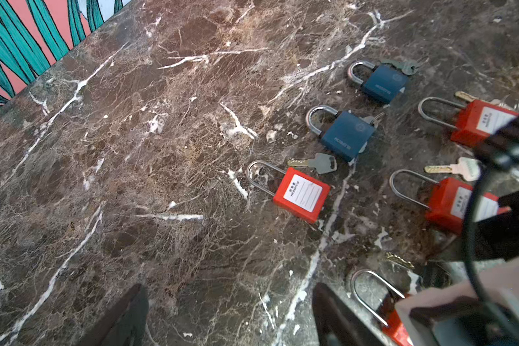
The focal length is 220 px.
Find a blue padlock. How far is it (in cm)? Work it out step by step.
Position in the image: (348, 133)
Edges: (324, 145), (347, 112)
Span in the image = √((347 − 324)² + (145 − 112)²) = 40 px
Actual span ≈ 4.5 cm
Depth = focal length × actual span / span in the image = 220 × 4.5 / 40 = 24.8 cm
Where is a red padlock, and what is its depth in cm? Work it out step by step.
Position in the image: (301, 194)
Edges: (246, 168), (322, 205)
Span in the image = √((322 − 246)² + (205 − 168)²) = 85 px
Actual span ≈ 9.1 cm
Depth = focal length × actual span / span in the image = 220 × 9.1 / 85 = 23.6 cm
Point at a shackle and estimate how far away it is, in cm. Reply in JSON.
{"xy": [353, 283], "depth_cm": 20.6}
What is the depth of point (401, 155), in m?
0.236
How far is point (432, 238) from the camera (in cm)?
20.6
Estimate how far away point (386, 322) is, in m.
0.190
